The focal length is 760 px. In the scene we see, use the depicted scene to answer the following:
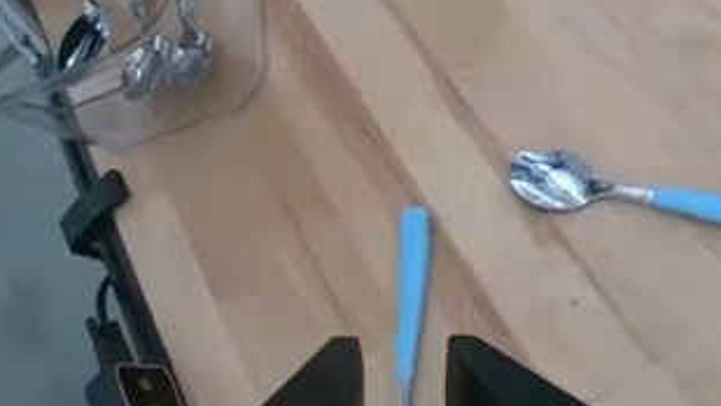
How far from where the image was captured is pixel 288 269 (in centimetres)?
43.5

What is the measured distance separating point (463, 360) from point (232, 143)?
1.318ft

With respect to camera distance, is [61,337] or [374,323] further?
[61,337]

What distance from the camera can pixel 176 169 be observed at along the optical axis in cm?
49.6

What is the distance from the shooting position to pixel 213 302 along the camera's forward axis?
1.483 feet

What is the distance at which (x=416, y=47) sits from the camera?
44.0 centimetres

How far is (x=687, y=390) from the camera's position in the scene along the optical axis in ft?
1.077

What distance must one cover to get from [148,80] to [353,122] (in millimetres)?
157

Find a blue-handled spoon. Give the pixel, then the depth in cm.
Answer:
[404,360], 38.4 cm

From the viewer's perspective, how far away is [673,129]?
0.363 m

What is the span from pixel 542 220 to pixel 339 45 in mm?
171

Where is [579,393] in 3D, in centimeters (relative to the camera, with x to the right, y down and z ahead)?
(10.0, 8.8, 34.7)

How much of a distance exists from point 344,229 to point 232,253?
0.077 meters

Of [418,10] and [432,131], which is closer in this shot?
[432,131]

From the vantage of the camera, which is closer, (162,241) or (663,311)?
(663,311)

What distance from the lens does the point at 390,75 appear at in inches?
17.42

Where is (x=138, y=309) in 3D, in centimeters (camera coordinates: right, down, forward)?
(-14.3, 6.9, 47.7)

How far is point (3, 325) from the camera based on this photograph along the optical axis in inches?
67.65
